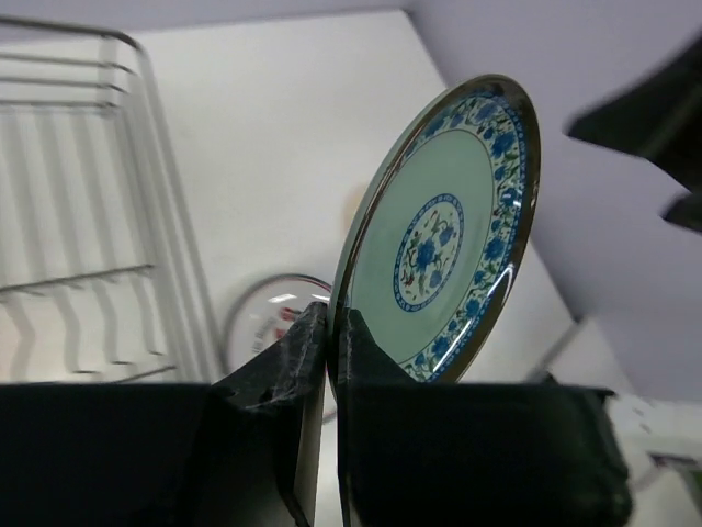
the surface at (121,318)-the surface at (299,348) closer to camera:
surface at (299,348)
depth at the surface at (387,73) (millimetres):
756
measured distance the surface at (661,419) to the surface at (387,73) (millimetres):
656
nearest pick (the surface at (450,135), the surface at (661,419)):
surface at (450,135)
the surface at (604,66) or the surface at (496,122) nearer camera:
surface at (496,122)
